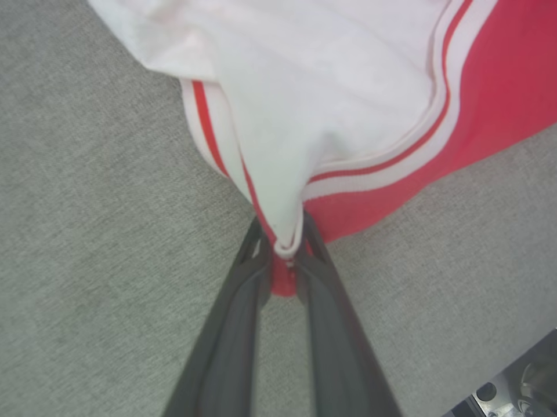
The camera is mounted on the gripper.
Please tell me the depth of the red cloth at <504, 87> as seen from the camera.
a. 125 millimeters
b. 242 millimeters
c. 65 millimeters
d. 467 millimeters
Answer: a. 125 millimeters
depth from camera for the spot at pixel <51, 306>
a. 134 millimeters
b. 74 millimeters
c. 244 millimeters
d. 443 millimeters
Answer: a. 134 millimeters
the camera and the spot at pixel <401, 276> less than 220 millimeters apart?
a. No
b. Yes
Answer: b. Yes
